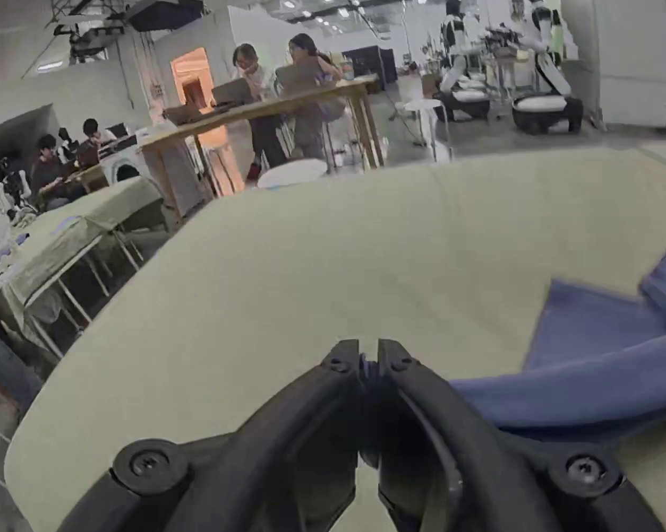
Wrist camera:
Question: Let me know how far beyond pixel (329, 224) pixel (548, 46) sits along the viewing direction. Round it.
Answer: Approximately 1.0 m.

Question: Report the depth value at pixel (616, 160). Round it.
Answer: 0.6 m, roughly.

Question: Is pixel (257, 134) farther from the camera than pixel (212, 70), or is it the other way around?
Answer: Pixel (212, 70) is the farther one.

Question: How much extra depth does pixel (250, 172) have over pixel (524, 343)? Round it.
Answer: Just about 2.1 m.

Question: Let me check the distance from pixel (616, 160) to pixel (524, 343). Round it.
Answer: About 0.8 m apart.

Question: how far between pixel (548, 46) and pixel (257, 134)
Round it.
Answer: My estimate is 2.8 m.

